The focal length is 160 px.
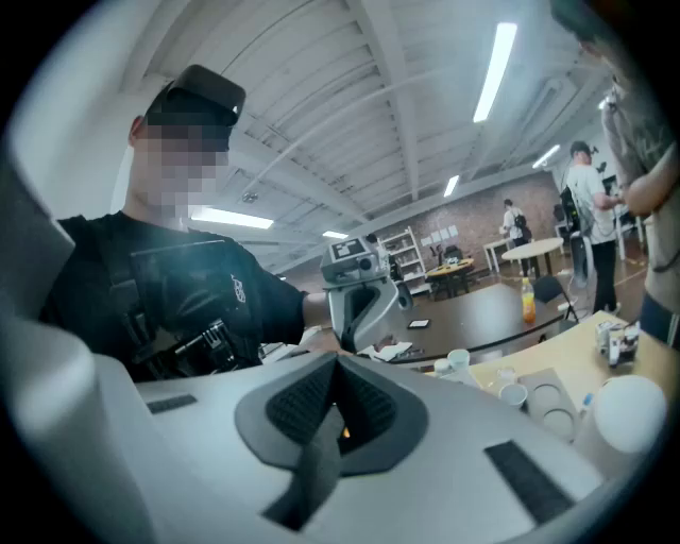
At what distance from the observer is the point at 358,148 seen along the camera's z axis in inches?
81.30

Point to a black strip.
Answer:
[313,468]

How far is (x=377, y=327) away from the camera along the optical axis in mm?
154

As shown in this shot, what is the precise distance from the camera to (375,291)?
0.20 metres

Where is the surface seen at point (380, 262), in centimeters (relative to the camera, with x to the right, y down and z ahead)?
(6.1, -1.0, 23.2)

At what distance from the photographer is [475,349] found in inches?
22.45

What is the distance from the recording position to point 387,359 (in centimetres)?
81.1

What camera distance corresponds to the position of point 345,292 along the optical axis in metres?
0.21

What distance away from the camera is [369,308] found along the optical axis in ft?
0.56

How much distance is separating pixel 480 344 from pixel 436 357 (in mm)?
226

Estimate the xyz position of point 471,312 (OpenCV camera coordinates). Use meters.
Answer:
(0.888, 0.294, 0.885)

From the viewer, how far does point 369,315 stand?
0.530 feet

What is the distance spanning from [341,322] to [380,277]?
9.0 centimetres
